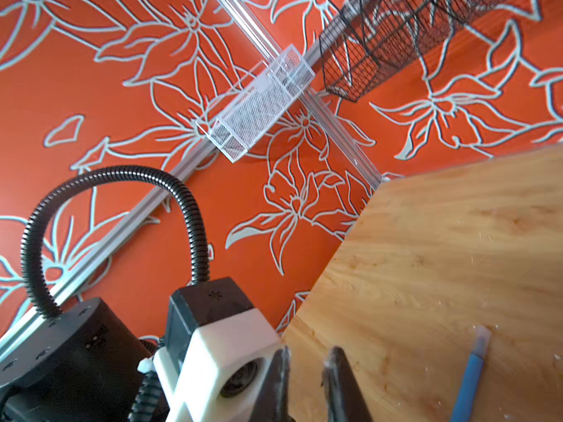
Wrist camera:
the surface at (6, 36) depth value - 58.0 centimeters.
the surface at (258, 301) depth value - 73.0 centimeters.
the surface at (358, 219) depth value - 79.0 centimeters.
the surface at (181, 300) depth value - 12.3 centimeters.
